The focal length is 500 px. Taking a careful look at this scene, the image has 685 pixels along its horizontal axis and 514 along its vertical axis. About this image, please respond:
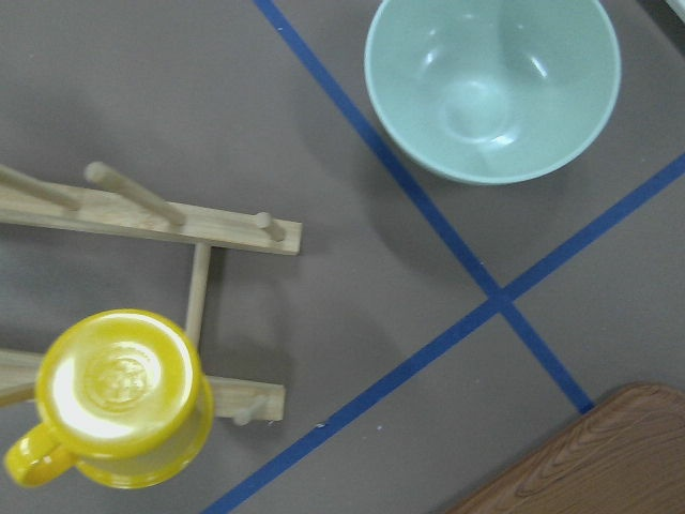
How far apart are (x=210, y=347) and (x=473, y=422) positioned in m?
0.17

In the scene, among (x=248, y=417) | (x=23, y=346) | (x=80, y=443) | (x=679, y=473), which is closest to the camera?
(x=80, y=443)

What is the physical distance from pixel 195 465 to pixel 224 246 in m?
0.14

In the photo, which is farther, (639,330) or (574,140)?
(639,330)

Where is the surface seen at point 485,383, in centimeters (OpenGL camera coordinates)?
(8.7, -7.6, -30.1)

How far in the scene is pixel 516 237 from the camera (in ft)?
1.02

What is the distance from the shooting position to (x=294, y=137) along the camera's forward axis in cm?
32.5

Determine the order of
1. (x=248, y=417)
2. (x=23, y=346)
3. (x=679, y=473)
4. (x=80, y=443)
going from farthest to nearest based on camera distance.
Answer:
(x=23, y=346) → (x=679, y=473) → (x=248, y=417) → (x=80, y=443)

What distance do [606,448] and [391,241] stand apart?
0.559ft

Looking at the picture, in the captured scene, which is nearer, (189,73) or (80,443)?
(80,443)

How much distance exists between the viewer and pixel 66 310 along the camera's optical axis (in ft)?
1.06

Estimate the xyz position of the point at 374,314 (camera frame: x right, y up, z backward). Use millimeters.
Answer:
(20, -34, -310)

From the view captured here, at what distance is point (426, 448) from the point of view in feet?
0.98

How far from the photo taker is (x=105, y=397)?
0.21m

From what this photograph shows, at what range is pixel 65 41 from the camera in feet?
1.13

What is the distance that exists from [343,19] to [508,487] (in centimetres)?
31.0

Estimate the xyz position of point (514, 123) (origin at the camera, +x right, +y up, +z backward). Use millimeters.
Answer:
(106, 84, -308)

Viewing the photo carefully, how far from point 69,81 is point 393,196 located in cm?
23.6

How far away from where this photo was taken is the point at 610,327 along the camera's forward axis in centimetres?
30.0

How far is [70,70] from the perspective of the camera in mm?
342

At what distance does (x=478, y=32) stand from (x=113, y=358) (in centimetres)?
27.8

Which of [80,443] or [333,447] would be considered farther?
[333,447]

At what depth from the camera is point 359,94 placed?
0.33 m
